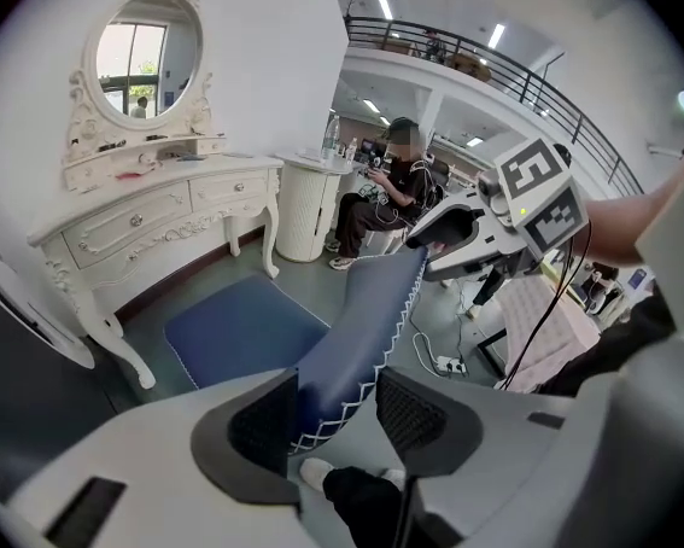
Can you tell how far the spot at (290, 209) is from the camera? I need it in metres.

Somewhere near 1.179 m.

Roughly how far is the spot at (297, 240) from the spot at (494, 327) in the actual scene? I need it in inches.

They're about 81.5 in apart.

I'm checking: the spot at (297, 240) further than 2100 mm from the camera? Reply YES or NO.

NO

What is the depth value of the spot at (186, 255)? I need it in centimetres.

The camera is 93.9 cm from the spot at (186, 255).

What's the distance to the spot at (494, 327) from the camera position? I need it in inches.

Roughly 60.1 in.

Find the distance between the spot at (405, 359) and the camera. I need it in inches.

Depth: 40.6 in.

